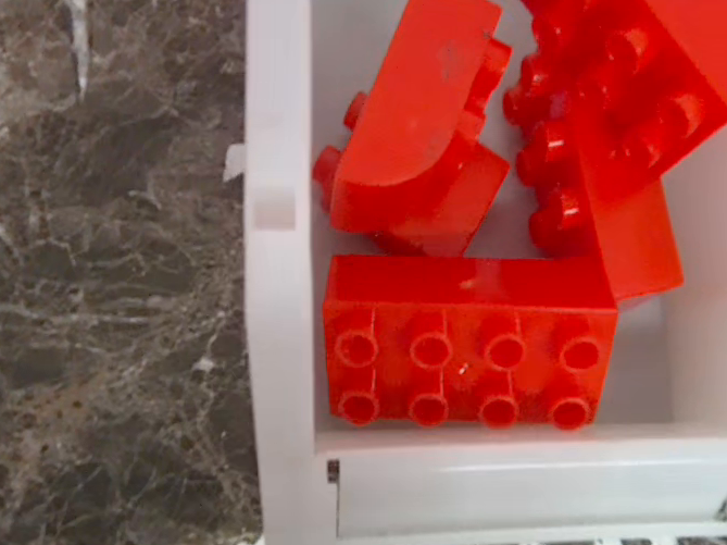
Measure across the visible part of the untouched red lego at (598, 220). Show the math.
Physical size: about 4.4 cm
Edges: (571, 107), (618, 302)
Size in the image = sqrt((618 - 571)^2 + (302 - 107)^2) = 201 px
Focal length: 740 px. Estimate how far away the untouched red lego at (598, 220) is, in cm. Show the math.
Depth = focal length * physical size / size in the image = 740 * 4.4 / 201 = 16.2 cm
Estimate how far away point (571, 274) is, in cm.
16.7
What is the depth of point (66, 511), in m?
0.18
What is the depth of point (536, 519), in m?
0.16
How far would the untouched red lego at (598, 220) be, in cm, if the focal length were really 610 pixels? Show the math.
Depth = focal length * physical size / size in the image = 610 * 4.4 / 201 = 13.4 cm
